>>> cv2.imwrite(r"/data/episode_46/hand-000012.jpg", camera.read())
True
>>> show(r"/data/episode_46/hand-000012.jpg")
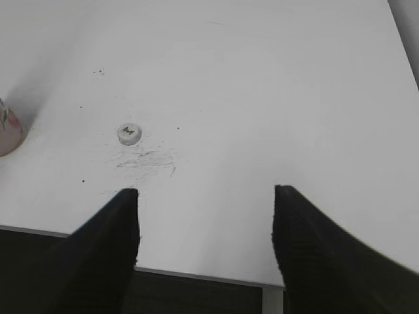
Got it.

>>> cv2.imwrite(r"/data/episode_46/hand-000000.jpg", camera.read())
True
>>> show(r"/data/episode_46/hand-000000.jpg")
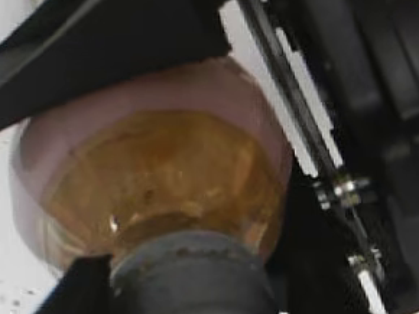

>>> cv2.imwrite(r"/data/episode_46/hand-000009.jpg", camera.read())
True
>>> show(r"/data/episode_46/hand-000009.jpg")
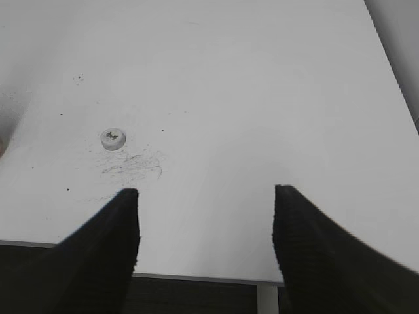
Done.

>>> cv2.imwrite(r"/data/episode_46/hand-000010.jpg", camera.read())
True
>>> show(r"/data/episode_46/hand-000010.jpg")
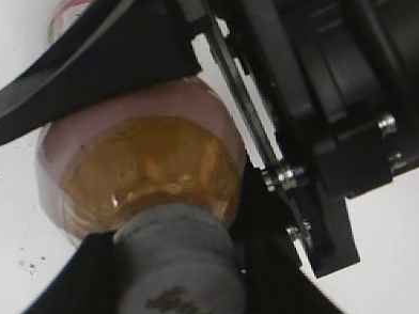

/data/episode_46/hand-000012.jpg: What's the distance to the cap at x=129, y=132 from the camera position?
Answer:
Roughly 42.6 cm
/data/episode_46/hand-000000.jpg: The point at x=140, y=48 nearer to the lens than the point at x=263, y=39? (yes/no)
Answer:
Yes
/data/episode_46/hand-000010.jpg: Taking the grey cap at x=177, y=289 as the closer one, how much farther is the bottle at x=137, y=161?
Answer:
Roughly 2.9 cm
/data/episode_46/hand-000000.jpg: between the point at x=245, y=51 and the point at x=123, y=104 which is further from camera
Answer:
The point at x=245, y=51
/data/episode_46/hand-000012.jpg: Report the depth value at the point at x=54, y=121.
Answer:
Roughly 45.0 cm
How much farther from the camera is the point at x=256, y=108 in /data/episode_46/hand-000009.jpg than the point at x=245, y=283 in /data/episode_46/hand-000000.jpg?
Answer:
36.0 cm
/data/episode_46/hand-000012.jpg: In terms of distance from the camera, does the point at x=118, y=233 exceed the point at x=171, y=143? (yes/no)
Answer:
No
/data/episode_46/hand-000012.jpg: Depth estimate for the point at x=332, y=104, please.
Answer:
Roughly 47.5 cm
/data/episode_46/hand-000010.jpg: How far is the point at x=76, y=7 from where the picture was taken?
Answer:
Roughly 24.0 cm
